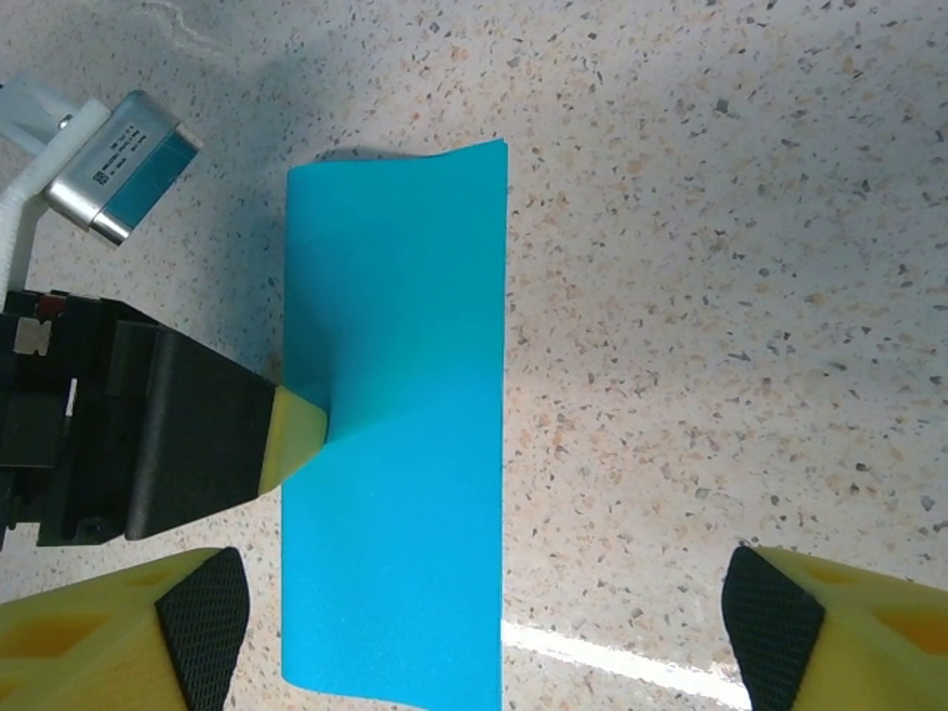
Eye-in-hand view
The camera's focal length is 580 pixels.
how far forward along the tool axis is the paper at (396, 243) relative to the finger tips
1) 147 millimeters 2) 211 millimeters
1
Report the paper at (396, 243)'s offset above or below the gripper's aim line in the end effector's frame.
Up by 15 millimeters.
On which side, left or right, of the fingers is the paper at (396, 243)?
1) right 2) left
2
